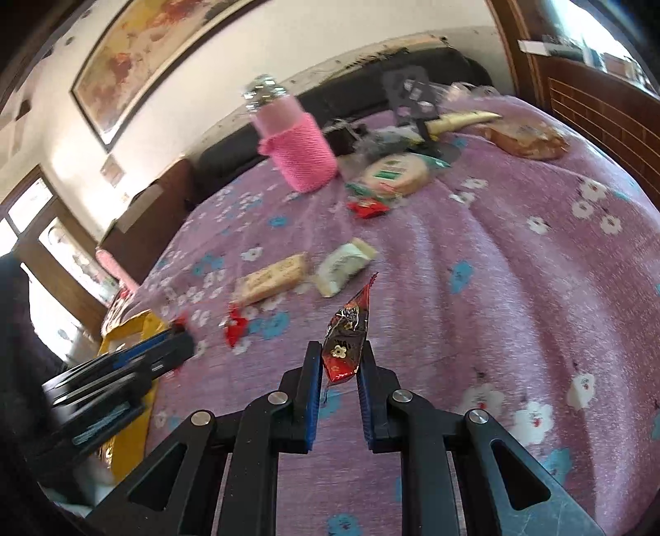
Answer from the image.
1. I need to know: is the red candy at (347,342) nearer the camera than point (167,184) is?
Yes
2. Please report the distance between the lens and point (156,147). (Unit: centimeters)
About 142.6 centimeters
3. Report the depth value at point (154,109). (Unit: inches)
About 46.3 inches
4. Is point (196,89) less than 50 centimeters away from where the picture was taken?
No
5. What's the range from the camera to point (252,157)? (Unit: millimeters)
About 1314 millimeters
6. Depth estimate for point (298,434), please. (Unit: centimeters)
About 6.3 centimeters
